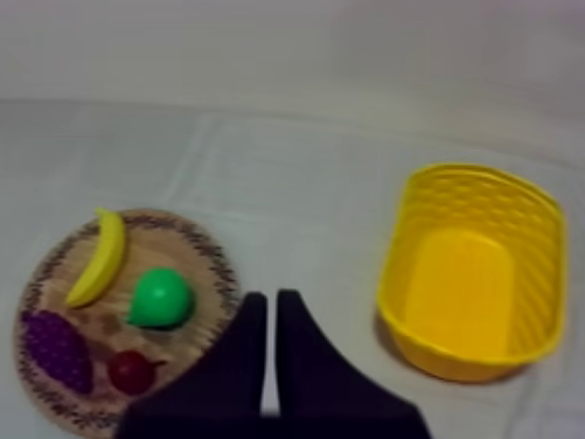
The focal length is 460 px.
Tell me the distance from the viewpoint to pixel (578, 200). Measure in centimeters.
54.7cm.

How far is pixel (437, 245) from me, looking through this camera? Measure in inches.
20.7in.

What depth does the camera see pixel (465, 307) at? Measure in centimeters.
47.7cm.

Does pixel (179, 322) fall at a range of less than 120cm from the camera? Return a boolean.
True

